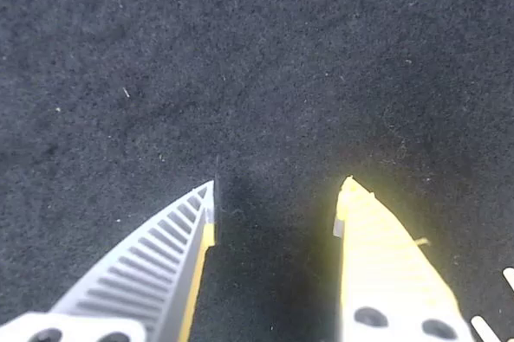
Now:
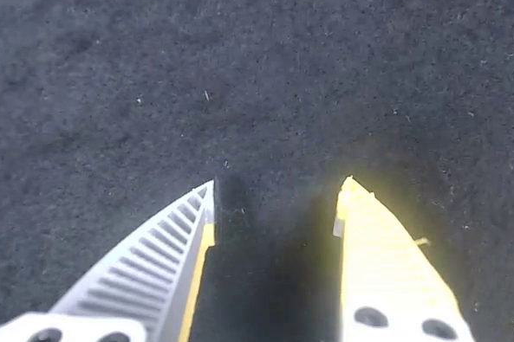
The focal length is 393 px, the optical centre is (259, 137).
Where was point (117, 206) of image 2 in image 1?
[58, 219]
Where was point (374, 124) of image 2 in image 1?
[307, 90]
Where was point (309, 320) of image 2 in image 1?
[279, 301]
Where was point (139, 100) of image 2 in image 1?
[58, 109]
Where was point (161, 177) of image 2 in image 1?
[97, 183]
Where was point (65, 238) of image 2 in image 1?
[14, 258]
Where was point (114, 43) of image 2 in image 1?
[21, 56]
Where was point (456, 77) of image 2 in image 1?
[386, 26]
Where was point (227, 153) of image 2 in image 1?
[160, 147]
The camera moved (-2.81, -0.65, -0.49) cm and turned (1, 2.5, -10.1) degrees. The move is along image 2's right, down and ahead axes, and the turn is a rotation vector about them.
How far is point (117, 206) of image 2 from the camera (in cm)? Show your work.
Same point in image 1: (58, 219)
Lens distortion: small
With the camera's turn undone = (58, 219) rotated by (-1, -2.5, 10.1) degrees = (23, 189)
Shift in x = 23 − 117 = -94 px
Pixels from centre = 23 − 259 = -236 px
Depth = (focal length × move right − pixels from centre × move ahead) ÷ shift = (393 × (-2.81) − (-236) × (-0.49)) ÷ (-94) = (-1104.33 − 115.64) ÷ (-94) = -1219.97 ÷ (-94) = 13.0 cm
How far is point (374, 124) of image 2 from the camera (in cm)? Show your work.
Same point in image 1: (307, 90)
Lens distortion: small
With the camera's turn undone = (307, 90) rotated by (-1, -2.5, 10.1) degrees = (297, 105)
Shift in x = 297 − 374 = -77 px
Pixels from centre = 297 − 259 = 38 px
Depth = (focal length × move right − pixels from centre × move ahead) ÷ shift = (393 × (-2.81) − 38 × (-0.49)) ÷ (-77) = (-1104.33 − (-18.62)) ÷ (-77) = -1085.71 ÷ (-77) = 14.1 cm
